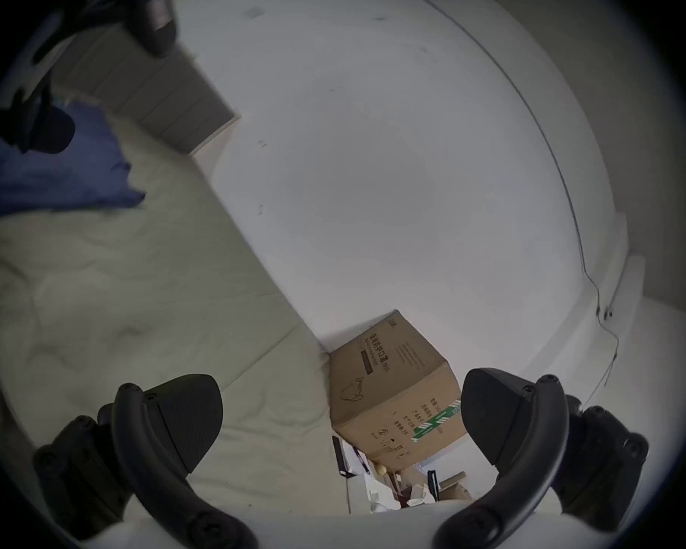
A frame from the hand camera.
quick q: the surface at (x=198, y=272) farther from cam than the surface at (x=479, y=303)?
No.

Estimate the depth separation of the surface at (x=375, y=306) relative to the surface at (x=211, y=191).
40 cm.

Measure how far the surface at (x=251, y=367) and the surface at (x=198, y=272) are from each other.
29 cm.

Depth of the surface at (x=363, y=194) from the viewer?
113 cm.

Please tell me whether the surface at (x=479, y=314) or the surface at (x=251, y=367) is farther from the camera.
The surface at (x=479, y=314).

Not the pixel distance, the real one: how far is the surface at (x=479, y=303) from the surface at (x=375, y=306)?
72 cm.

